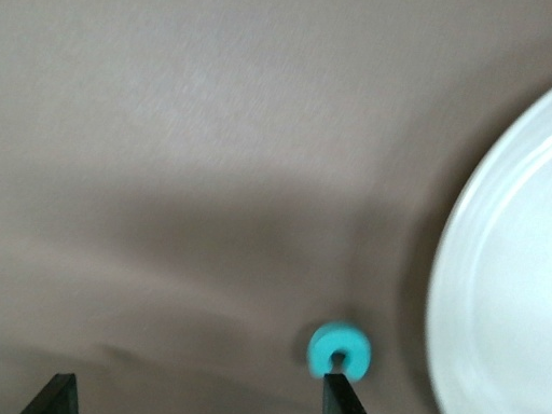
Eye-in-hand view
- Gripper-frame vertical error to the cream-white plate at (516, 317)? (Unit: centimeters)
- It's 2.2 cm up in the gripper's frame.
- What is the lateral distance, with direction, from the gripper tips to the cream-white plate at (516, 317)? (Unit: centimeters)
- Something like 13.2 cm right.
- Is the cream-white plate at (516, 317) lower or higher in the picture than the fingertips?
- The cream-white plate at (516, 317) is higher in the picture.
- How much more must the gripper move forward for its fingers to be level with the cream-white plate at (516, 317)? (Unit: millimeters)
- 12 mm or so.
